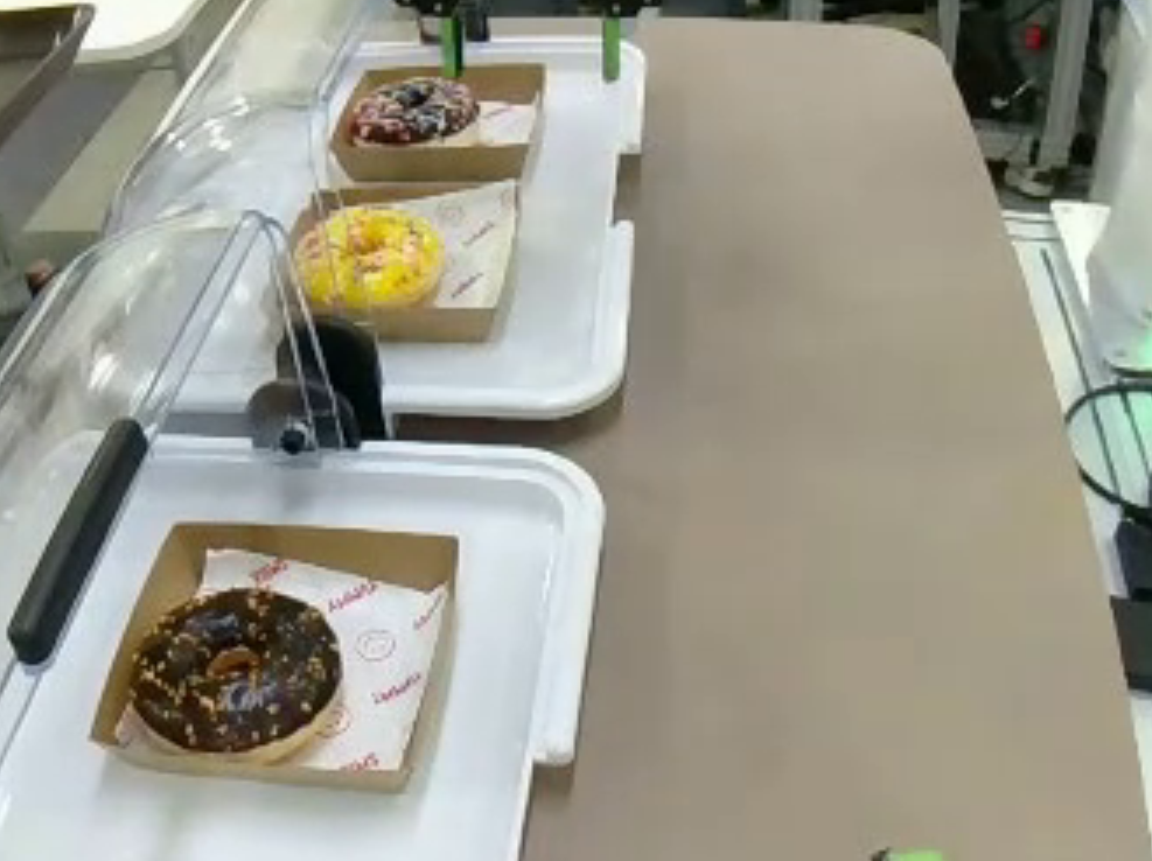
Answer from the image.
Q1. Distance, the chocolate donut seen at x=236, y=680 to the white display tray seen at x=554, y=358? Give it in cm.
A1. Looks like 27.3 cm.

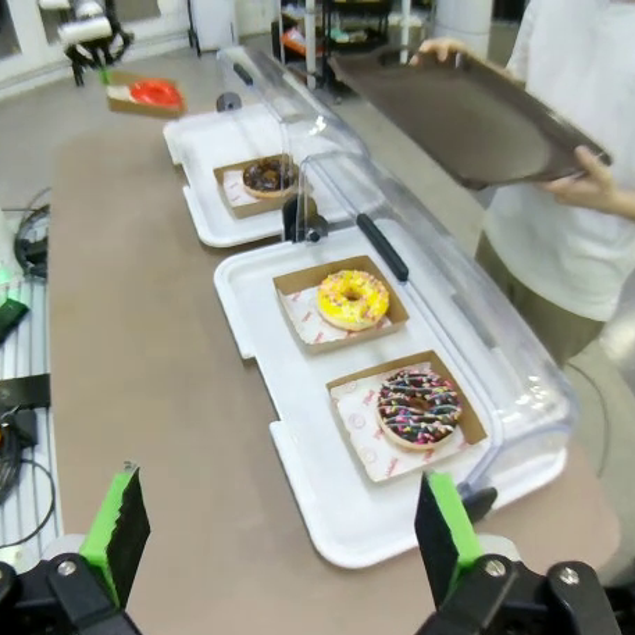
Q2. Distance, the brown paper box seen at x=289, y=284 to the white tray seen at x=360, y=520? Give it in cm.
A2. Looks like 33.3 cm.

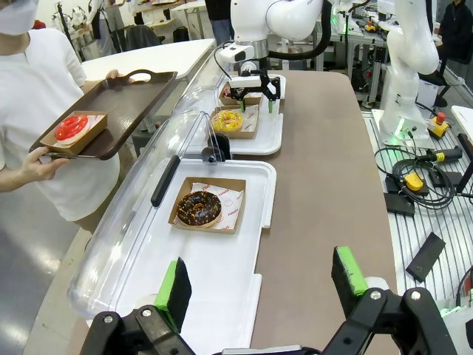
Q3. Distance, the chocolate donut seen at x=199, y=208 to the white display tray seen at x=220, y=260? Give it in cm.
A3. Looks like 12.1 cm.

